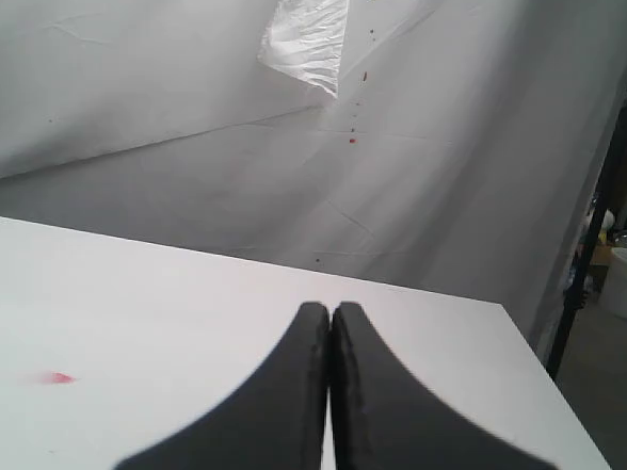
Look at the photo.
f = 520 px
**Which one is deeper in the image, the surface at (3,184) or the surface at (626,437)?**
the surface at (626,437)

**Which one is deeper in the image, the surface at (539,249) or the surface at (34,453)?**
the surface at (539,249)

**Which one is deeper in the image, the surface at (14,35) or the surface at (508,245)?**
the surface at (508,245)

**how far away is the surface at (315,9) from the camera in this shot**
80.8 cm

